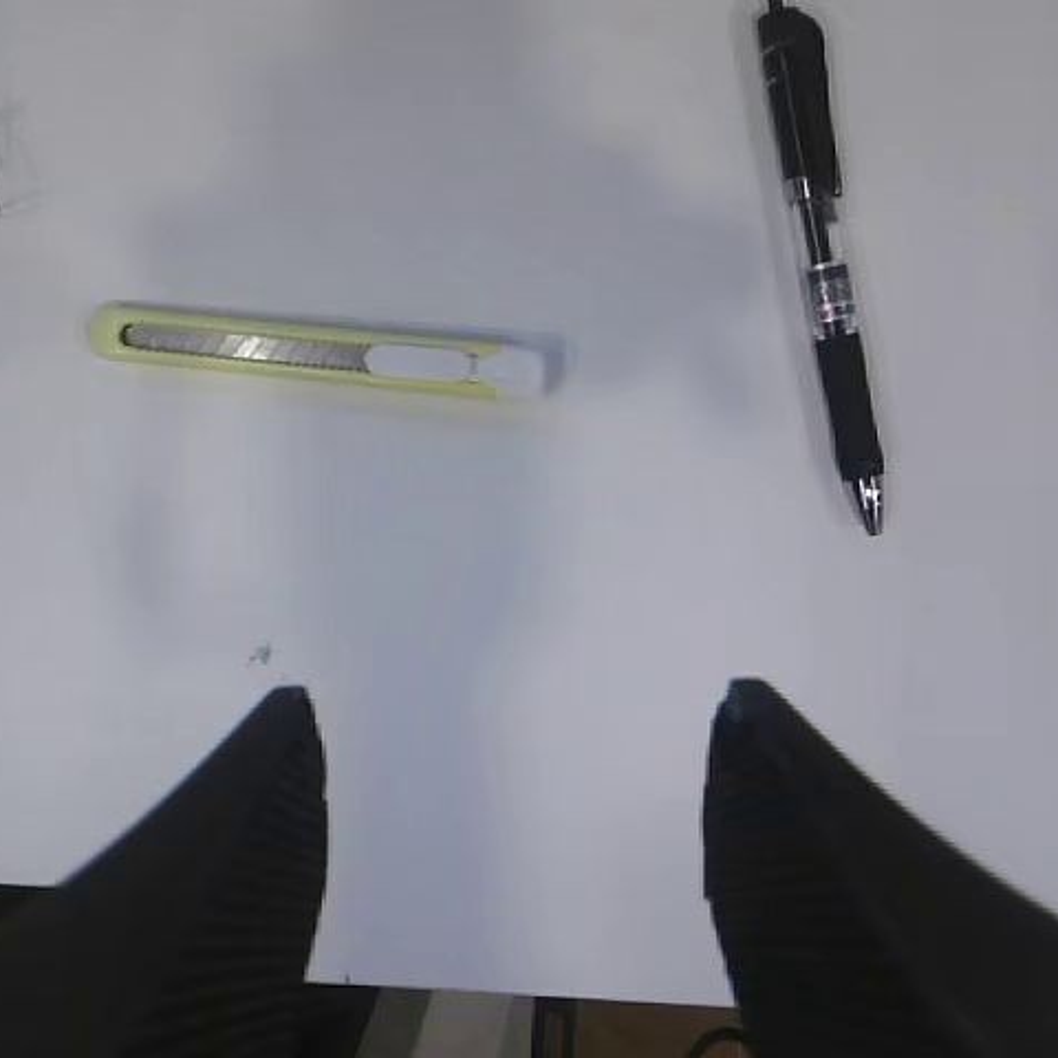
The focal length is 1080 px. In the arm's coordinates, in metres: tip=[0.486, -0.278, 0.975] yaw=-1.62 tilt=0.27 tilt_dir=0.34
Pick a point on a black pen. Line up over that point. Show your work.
Black pen: at (790, 38)
Where the gripper would land: (564, 467)
Gap right in the image ≈ 0.057 m
Gap up in the image ≈ 0.111 m
Image right, in the arm's axes = (cos(yaw), sin(yaw)) = (cos(-1.62), sin(-1.62)) = (-0.049, -0.999)
Image up, in the arm's axes = (-sin(yaw), cos(yaw)) = (0.999, -0.049)
Move = gap right × image right + gap up × image up = 0.057 × (-0.049, -0.999) + 0.111 × (0.999, -0.049) = (0.108, -0.062) m
New position = tip + move = (0.486, -0.278) + (0.108, -0.062) = (0.594, -0.340) m
Length of the move = √(0.108² + (-0.062)²) = 0.125 m
Already lined up (within 0.02 m)? 0.125 ≥ 0.02, so no
